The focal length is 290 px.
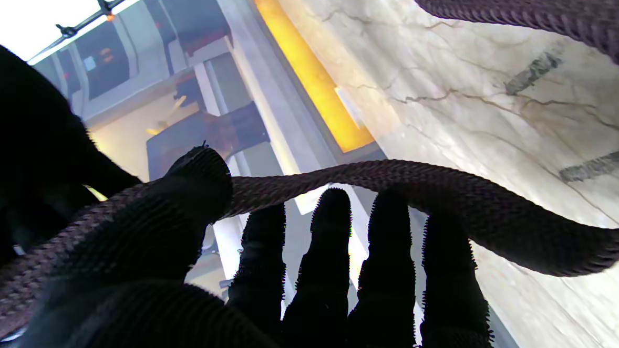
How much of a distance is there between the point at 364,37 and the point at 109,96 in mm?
707

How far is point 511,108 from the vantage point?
16.8 cm

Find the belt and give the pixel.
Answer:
[403,180]

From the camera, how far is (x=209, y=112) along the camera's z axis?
0.637 m

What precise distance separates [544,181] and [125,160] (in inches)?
27.58

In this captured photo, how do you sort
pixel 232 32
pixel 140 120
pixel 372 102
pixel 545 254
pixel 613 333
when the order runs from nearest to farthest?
pixel 545 254 → pixel 613 333 → pixel 372 102 → pixel 140 120 → pixel 232 32

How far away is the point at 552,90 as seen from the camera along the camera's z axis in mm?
137

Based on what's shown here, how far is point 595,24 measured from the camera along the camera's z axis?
0.100 metres

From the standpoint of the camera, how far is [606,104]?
0.116 m

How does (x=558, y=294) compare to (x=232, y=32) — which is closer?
(x=558, y=294)

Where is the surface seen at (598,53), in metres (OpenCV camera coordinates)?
(0.112, -0.047, 0.109)

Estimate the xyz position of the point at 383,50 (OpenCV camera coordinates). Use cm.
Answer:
(7.8, -12.9, 30.1)

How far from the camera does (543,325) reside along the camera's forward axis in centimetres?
26.5

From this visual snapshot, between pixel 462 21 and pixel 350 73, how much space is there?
31.6cm

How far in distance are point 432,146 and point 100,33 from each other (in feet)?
3.274

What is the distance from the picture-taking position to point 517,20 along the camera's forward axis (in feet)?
0.430

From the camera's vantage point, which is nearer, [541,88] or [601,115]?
[601,115]

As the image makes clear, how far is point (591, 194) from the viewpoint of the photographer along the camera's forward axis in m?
0.144
